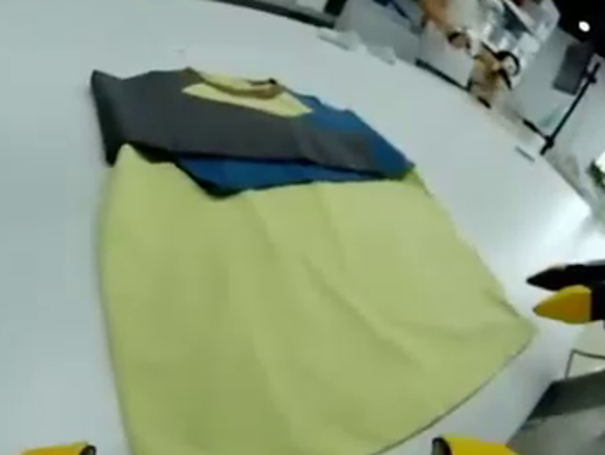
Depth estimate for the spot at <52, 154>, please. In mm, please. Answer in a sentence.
The spot at <52, 154> sits 224 mm from the camera.
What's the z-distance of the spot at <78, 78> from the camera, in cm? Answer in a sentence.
The range from the camera to the spot at <78, 78> is 32.0 cm.
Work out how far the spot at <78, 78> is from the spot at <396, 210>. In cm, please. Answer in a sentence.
From the spot at <78, 78> to the spot at <396, 210> it is 36.2 cm.
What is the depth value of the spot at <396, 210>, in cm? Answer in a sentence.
The range from the camera to the spot at <396, 210> is 35.7 cm.
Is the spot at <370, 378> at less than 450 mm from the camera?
yes
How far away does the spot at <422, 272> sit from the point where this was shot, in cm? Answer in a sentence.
The estimated depth of the spot at <422, 272> from the camera is 30.0 cm.
